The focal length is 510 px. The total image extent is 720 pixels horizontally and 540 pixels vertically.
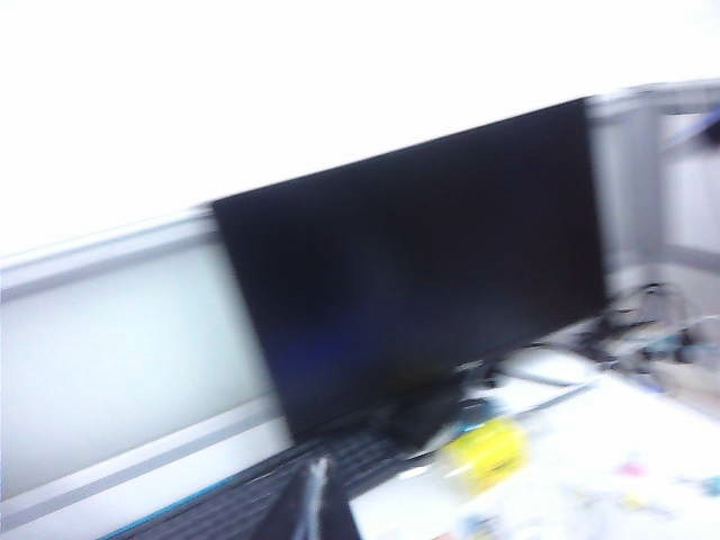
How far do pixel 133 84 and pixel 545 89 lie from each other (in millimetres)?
568

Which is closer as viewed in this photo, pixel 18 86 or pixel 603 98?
pixel 18 86

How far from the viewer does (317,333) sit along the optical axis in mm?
617

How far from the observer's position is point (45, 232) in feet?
1.857

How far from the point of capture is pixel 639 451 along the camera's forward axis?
62.9 cm

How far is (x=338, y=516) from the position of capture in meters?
0.078

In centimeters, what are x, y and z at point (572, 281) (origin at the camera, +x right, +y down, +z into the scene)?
(29.7, 1.5, 75.1)

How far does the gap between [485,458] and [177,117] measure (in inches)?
21.03

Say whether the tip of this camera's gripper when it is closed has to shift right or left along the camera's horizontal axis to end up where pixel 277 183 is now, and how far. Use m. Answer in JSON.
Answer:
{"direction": "left", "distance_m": 0.091}

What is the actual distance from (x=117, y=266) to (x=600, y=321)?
80.1cm

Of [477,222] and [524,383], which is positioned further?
[524,383]

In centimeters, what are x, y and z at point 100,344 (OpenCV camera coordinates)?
(-33.0, 9.0, 63.1)

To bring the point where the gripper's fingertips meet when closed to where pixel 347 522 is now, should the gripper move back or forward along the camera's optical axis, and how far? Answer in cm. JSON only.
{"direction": "back", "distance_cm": 1.7}

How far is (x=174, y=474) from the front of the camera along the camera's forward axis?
0.690 m

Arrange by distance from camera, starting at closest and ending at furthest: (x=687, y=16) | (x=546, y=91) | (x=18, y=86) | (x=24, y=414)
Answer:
(x=18, y=86) < (x=24, y=414) < (x=546, y=91) < (x=687, y=16)

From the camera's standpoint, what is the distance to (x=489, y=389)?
0.805 meters

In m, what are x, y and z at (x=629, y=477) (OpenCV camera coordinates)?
(0.301, 0.239, 0.595)

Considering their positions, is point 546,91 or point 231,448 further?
point 546,91

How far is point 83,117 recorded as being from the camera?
1.814 feet

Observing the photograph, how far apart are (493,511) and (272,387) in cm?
29.4

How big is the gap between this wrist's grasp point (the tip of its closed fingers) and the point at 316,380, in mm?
551

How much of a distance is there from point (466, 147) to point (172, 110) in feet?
1.138

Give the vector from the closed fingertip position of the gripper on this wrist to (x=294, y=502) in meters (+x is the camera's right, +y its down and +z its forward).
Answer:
(-0.003, -0.001, -0.013)

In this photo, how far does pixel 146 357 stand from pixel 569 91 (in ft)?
2.368

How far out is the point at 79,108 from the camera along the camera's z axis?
549mm

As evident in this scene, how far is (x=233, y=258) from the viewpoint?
0.555 metres

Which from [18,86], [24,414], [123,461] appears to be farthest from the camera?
[123,461]
